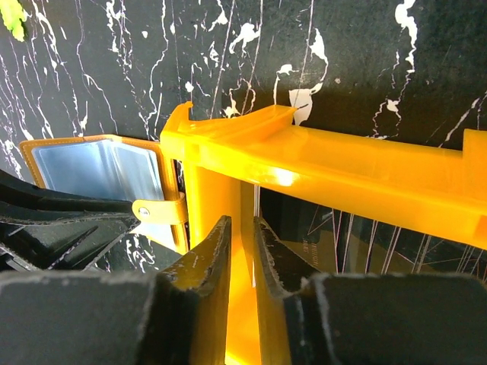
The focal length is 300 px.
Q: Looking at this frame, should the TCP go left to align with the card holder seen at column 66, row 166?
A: Yep
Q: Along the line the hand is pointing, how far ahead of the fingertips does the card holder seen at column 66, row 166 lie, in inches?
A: Around 4.2 inches
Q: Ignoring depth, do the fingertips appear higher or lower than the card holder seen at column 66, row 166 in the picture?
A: Lower
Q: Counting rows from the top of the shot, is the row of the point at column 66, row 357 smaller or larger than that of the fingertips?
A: Larger
